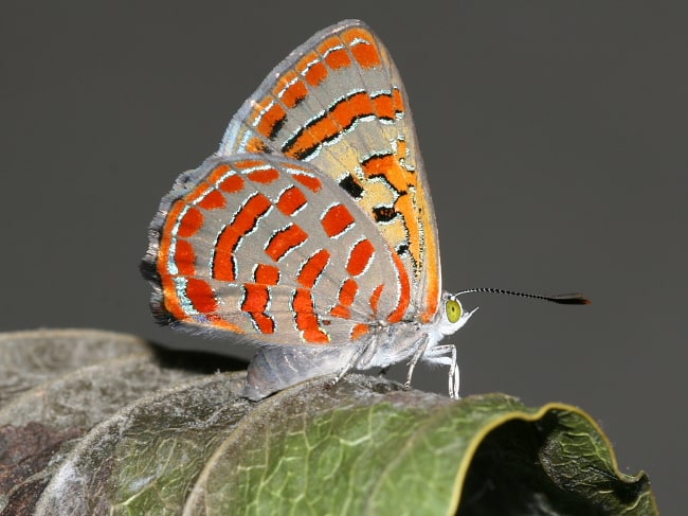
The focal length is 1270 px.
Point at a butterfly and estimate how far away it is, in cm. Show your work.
Location: (312, 227)
Edges: (303, 379), (325, 30)
Apparent size = √((325 − 303)² + (379 − 30)²) = 350 px
Actual size ≈ 2.0 cm
Distance from the camera = focal length × actual size ÷ apparent size = 1270 × 2.0 ÷ 350 = 7.3 cm
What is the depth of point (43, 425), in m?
0.065
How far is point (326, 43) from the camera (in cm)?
7.0
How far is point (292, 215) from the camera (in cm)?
7.0
